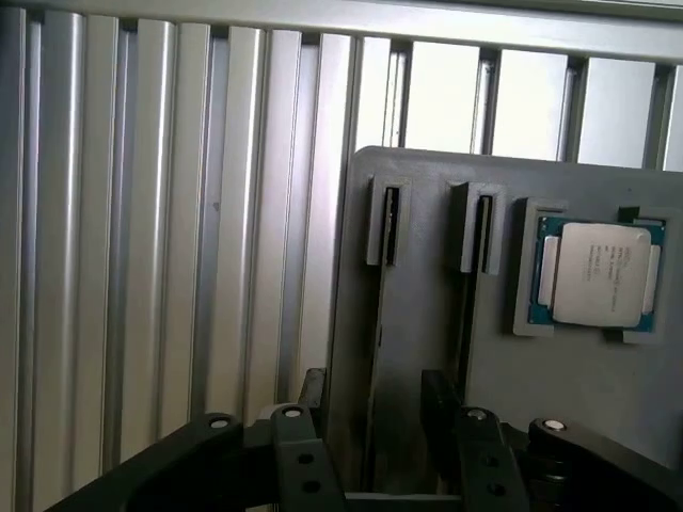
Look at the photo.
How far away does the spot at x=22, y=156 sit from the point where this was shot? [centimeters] 18.6 cm or so.
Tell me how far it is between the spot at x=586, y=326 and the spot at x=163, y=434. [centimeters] Just about 19.8 cm.
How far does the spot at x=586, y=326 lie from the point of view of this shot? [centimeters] 18.4 cm or so.
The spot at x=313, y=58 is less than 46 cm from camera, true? Yes
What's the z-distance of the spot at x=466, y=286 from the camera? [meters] The depth is 0.180 m.
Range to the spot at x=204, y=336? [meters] Its depth is about 0.193 m.
